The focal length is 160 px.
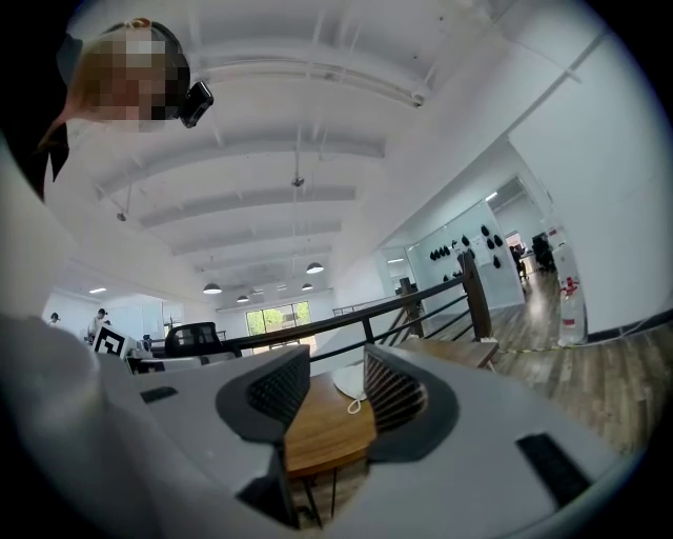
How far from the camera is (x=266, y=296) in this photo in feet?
20.493

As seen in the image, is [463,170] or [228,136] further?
[228,136]

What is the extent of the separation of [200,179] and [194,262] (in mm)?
3588

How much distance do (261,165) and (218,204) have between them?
1.440 meters

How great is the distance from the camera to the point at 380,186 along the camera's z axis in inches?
118.84

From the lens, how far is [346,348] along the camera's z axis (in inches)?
40.94

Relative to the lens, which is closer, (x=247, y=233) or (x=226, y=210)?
(x=226, y=210)

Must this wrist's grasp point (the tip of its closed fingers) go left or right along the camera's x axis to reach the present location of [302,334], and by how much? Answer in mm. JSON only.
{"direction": "left", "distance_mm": 210}

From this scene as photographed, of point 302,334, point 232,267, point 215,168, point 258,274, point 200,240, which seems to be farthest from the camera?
point 258,274

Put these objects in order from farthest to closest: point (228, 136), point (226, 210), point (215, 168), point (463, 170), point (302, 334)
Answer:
point (226, 210), point (215, 168), point (228, 136), point (463, 170), point (302, 334)

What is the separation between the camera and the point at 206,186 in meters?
2.437

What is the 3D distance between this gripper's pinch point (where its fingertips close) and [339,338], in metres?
2.631

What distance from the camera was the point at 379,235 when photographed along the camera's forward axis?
134.07 inches

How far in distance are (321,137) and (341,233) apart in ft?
11.411

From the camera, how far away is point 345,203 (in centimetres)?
426.0

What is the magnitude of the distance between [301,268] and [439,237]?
16.852 feet

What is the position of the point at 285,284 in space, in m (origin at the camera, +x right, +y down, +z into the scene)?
(-2.094, 0.805, 6.445)

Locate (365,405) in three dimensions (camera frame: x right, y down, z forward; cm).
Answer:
(10.1, 47.0, 42.3)

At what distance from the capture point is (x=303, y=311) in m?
6.491

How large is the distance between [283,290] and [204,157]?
539.1 cm

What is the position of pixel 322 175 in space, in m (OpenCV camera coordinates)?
(-0.279, -1.927, 3.106)

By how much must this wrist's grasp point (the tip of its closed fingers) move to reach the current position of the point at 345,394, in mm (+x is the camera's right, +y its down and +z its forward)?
(47, 460, 422)

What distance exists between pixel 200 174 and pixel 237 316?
19.125 feet

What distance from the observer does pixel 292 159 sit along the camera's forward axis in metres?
2.518

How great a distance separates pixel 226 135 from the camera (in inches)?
65.88

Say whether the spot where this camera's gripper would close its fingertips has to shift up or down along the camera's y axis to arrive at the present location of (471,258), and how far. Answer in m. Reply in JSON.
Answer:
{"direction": "up", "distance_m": 0.146}

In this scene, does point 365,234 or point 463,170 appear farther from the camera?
point 365,234
